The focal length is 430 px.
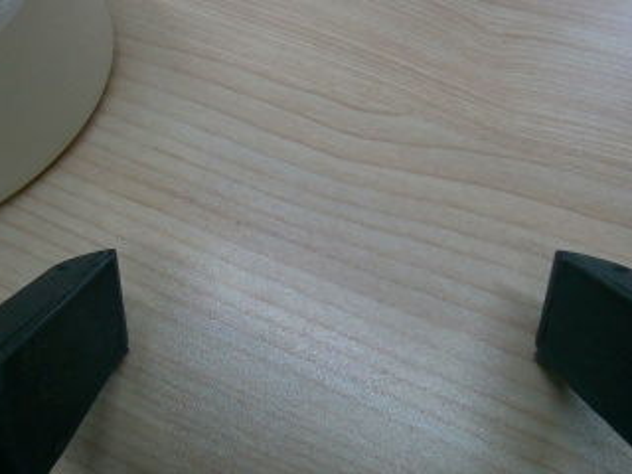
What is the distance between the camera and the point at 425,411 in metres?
0.097

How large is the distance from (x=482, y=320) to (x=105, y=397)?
0.089 meters

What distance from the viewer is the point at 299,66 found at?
0.460 ft

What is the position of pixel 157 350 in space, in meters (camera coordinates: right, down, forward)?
(-0.038, 0.027, 0.100)

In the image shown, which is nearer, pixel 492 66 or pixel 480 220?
pixel 480 220

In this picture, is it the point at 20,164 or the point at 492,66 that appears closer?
the point at 20,164

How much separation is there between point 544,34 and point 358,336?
0.124m

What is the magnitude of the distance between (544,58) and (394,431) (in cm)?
12.7

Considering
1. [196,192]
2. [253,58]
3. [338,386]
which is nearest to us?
[338,386]

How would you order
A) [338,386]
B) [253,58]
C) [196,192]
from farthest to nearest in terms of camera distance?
[253,58], [196,192], [338,386]

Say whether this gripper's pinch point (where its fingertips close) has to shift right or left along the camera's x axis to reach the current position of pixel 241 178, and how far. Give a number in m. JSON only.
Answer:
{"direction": "left", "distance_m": 0.023}

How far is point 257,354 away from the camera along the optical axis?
100mm

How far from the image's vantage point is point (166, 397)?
0.313ft

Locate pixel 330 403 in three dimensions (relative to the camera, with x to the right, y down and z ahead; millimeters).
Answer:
(3, 37, 96)

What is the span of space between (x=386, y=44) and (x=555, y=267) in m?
0.097

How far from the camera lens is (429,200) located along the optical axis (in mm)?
120

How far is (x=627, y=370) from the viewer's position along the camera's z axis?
7.0 cm

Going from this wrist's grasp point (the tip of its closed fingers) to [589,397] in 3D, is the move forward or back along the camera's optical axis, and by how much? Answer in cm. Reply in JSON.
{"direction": "back", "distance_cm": 3.6}

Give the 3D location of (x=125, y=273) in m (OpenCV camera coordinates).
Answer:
(-0.049, 0.009, 0.108)

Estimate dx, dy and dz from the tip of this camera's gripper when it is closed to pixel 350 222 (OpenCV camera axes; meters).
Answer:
(0.007, -0.010, 0.004)

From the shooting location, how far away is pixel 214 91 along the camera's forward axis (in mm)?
134

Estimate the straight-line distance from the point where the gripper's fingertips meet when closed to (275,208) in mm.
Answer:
20

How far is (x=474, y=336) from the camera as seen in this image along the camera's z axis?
0.104 meters

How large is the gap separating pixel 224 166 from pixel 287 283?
40mm

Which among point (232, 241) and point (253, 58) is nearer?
point (232, 241)

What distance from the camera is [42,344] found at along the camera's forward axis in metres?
0.058
